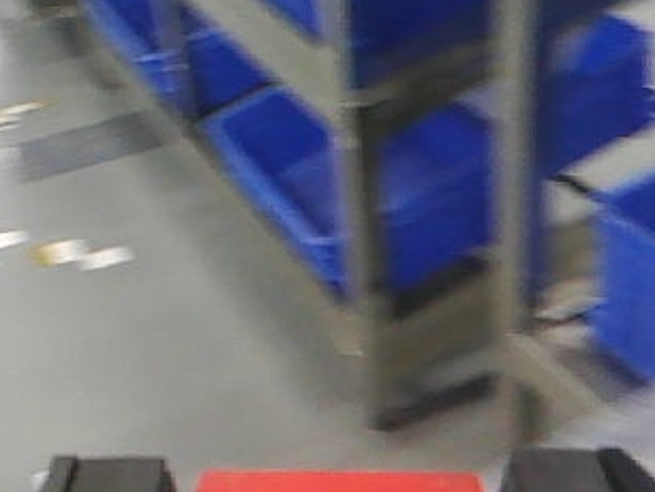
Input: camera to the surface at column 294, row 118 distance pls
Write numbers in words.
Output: one hundred eighty-six centimetres
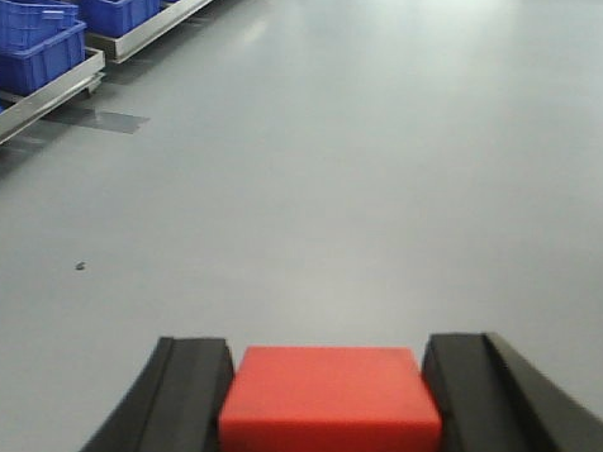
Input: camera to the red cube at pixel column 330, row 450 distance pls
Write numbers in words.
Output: ten centimetres
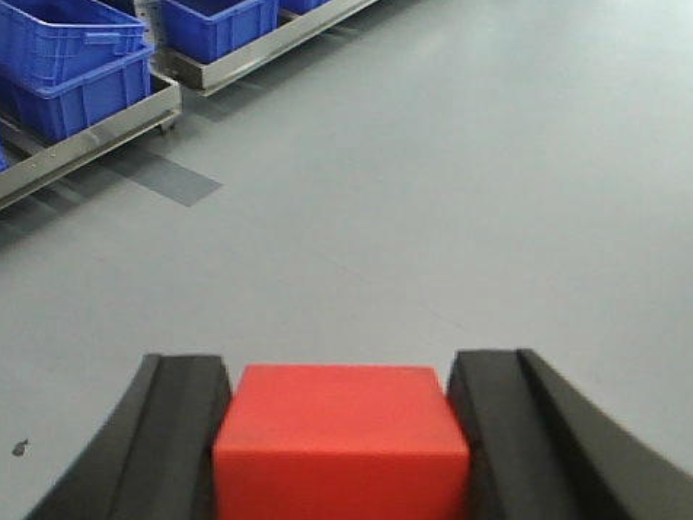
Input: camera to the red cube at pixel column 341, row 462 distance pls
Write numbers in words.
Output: ten centimetres
